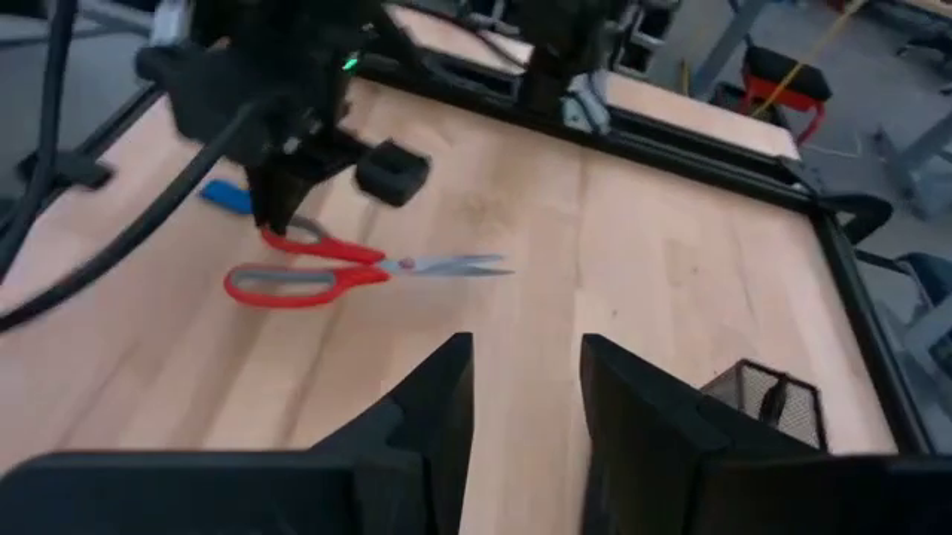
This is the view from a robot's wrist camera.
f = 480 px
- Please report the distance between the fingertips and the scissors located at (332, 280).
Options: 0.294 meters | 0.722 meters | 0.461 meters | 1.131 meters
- 0.294 meters
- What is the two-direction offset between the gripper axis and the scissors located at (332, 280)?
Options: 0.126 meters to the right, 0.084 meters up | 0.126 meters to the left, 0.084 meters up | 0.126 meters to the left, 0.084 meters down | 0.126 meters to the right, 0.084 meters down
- 0.126 meters to the left, 0.084 meters down
